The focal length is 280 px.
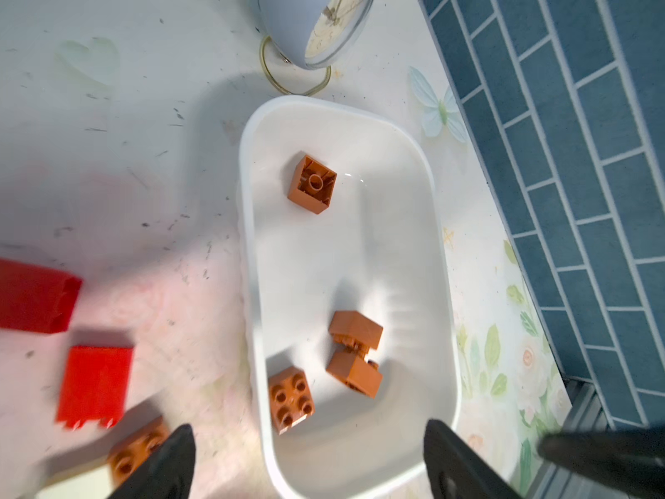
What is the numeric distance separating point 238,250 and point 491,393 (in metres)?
0.343

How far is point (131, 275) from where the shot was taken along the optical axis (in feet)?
0.580

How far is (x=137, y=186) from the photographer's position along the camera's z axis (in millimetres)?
188

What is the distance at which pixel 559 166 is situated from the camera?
42.2cm

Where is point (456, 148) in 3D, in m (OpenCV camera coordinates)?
(0.160, -0.122, 0.395)

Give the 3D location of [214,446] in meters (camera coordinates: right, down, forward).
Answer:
(-0.084, 0.130, 0.183)

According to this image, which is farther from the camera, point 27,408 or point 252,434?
point 252,434

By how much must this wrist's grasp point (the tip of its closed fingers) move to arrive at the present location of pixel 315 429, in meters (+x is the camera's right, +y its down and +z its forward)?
(-0.006, 0.082, 0.133)

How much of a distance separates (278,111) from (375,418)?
0.791 feet

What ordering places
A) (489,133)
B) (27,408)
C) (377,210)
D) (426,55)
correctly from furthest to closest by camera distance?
(489,133) > (426,55) > (377,210) > (27,408)

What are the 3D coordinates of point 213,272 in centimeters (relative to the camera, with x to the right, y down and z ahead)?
(-9.0, 1.7, 20.4)

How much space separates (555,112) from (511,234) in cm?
16.9

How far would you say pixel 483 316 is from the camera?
36.7 centimetres

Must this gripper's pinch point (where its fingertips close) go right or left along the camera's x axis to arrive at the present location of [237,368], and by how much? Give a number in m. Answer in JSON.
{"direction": "left", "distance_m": 0.063}

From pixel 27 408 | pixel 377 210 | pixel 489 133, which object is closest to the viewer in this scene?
pixel 27 408

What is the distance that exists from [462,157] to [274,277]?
31.0 centimetres

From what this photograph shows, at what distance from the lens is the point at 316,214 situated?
0.838ft

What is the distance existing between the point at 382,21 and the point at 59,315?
1.349 ft

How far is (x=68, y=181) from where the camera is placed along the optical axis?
16.9cm

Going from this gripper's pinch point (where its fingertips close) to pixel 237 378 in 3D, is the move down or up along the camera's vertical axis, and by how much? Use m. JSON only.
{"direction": "down", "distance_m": 0.032}

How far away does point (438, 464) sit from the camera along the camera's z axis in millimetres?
80

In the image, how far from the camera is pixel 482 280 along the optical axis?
14.88 inches

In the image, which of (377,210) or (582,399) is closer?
(377,210)

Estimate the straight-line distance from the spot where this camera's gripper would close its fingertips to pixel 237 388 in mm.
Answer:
130

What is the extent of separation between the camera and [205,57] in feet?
0.759

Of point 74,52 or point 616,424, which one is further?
point 616,424

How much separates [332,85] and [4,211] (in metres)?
0.272
